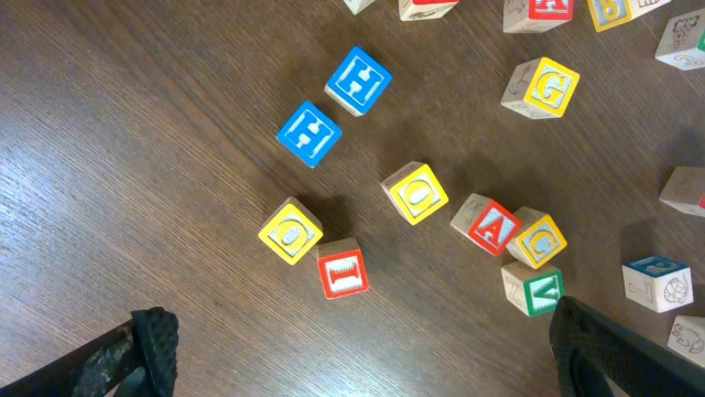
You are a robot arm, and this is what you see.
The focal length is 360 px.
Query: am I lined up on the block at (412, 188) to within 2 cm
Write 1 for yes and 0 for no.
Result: 0
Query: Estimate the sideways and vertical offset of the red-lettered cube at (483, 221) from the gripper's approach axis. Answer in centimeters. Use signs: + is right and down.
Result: (8.9, 4.8)
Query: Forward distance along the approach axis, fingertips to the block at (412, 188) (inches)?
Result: 5.6
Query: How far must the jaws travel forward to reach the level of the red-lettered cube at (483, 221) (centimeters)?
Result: 14.1
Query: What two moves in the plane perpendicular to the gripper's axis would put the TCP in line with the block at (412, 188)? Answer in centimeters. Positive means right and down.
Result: (3.9, 2.4)
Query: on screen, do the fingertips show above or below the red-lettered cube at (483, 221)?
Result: below
